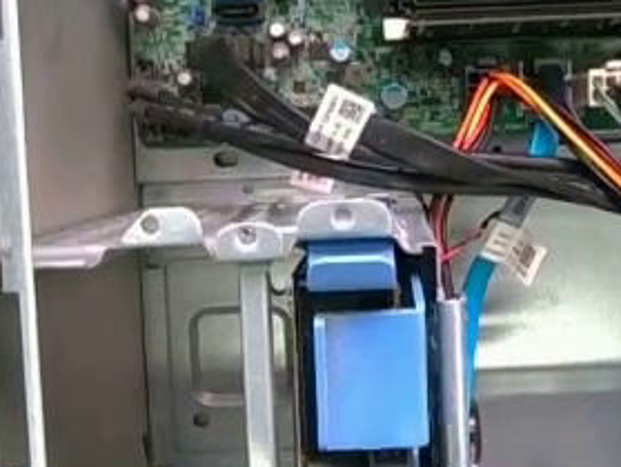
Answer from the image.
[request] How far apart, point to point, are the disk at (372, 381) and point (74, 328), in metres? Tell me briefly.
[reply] Measured point to point, the disk at (372, 381) and point (74, 328) are 0.114 m apart.
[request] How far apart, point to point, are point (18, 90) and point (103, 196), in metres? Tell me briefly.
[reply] Measured point to point, point (18, 90) and point (103, 196) are 0.118 m apart.
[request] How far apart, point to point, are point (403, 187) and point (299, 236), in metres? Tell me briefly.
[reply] Measured point to point, point (403, 187) and point (299, 236) are 0.086 m apart.
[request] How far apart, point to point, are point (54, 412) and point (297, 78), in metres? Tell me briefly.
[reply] Measured point to point, point (54, 412) and point (297, 78) are 0.134 m apart.
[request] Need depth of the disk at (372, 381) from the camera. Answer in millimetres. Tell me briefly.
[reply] Along the camera's viewing axis, the disk at (372, 381) is 167 mm out.
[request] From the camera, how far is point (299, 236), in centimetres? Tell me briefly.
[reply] In camera coordinates, point (299, 236) has a depth of 16.5 cm.
